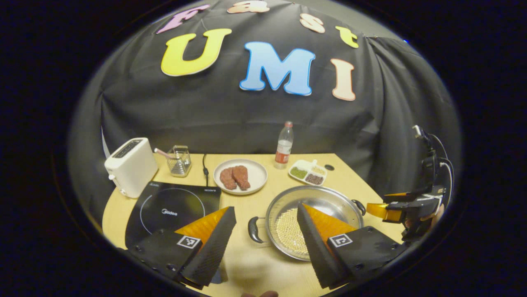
Question: Compare the spot at <357, 141> with the black induction cooktop @ <173, 206>: which one is closer to the camera?
Answer: The black induction cooktop @ <173, 206>

Question: What's the camera depth reading for the steel pot @ <321, 201>?
Answer: 0.369 meters

Question: Depth estimate for the spot at <301, 126>, please.
Answer: 0.646 meters

Question: Report the depth value at the spot at <200, 223>.
Answer: 0.095 meters

Question: Not the pixel distance, the real one: how far is the black induction cooktop @ <173, 206> from the steel pot @ <321, 201>?
Answer: 0.455 meters

Question: Camera-to-spot at <253, 197> range?
Answer: 0.425 meters

Question: Say how far the spot at <281, 176> is from the spot at <251, 144>.
Answer: 0.242 meters

